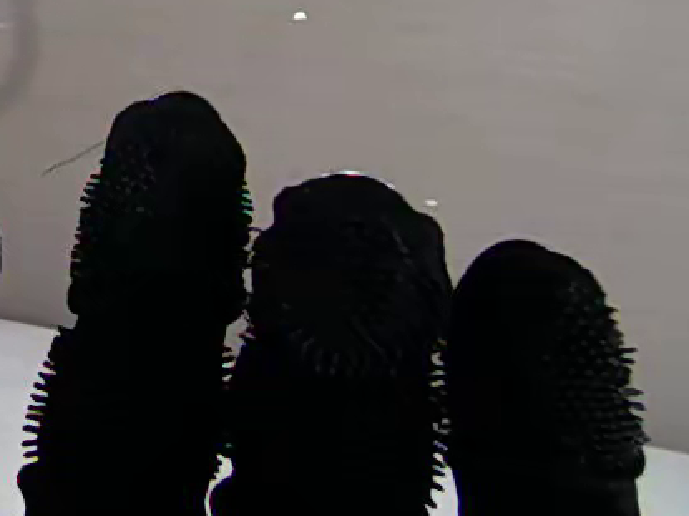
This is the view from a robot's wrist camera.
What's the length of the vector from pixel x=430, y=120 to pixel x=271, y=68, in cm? about 5.7 cm
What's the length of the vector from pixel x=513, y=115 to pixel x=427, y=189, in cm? about 6.3 cm
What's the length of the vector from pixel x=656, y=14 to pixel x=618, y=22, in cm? about 0.9 cm
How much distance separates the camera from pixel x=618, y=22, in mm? about 266 mm
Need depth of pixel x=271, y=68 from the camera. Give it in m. about 0.299 m
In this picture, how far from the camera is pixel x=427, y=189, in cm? about 37.1 cm
